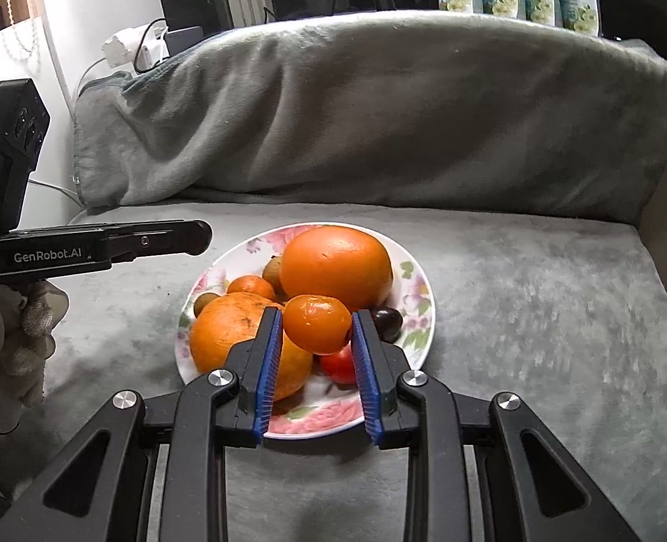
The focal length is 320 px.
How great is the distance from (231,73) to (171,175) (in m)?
0.159

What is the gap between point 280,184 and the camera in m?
0.350

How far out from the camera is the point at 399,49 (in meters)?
0.217

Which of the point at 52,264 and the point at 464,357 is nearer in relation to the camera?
the point at 52,264

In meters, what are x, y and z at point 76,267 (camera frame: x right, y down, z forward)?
(-0.111, 0.002, 0.104)

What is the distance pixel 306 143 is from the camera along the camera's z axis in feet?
0.971

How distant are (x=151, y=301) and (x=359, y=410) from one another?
0.224 meters

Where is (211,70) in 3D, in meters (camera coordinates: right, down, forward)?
(-0.130, -0.213, 0.272)

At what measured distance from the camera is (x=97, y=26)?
0.334 meters

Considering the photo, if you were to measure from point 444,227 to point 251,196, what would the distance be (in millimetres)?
230

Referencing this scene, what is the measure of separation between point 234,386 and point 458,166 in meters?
0.286

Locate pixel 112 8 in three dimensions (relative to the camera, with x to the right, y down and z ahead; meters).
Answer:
(-0.435, -0.509, 0.341)

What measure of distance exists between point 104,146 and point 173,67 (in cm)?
20.6

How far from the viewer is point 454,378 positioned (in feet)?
0.611

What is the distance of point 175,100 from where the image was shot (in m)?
0.292

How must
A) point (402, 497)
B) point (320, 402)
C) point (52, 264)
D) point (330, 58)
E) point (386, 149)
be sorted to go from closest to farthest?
point (52, 264)
point (402, 497)
point (320, 402)
point (330, 58)
point (386, 149)

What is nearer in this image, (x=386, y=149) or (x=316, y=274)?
(x=316, y=274)

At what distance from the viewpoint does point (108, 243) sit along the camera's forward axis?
11.9 cm

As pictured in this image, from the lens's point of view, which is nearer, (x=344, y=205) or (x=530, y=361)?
(x=530, y=361)

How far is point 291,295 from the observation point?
0.211 meters

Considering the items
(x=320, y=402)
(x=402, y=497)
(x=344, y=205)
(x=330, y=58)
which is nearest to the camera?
(x=402, y=497)

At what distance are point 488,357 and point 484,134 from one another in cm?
19.5

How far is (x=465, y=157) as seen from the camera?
0.898ft
